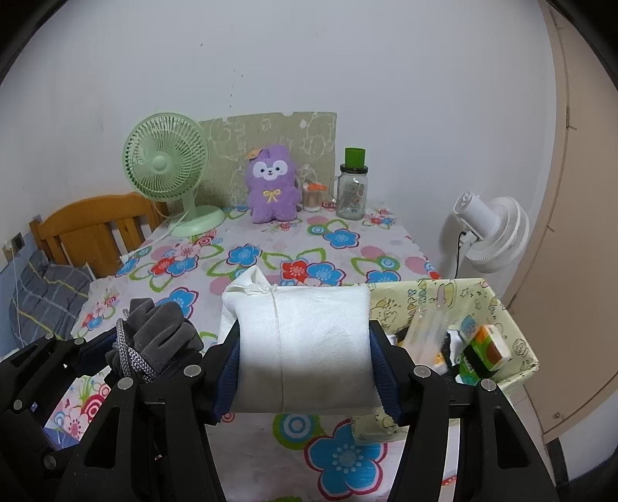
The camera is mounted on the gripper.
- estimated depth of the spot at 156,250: 511mm.
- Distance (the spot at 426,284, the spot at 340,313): 198mm.
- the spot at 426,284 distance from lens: 258mm.
